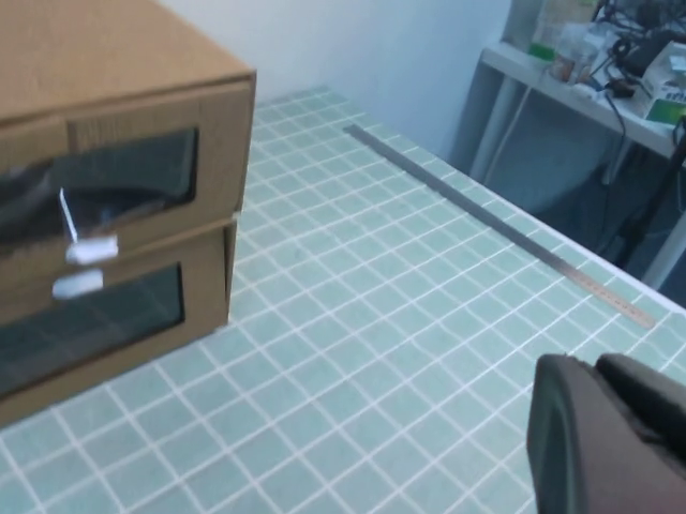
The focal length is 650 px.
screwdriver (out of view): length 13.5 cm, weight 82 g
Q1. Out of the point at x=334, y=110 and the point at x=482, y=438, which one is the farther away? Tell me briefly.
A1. The point at x=334, y=110 is deeper.

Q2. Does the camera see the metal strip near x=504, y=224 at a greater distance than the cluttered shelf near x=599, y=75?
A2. Nope

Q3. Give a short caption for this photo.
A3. Cardboard box on a green gridded surface

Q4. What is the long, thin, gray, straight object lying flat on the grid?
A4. It looks like a metal ruler or strip.

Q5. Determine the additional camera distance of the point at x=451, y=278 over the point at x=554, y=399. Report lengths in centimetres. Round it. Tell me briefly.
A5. by 67 cm

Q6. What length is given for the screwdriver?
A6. 13.5 cm

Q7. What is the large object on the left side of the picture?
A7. a brown cardboard box

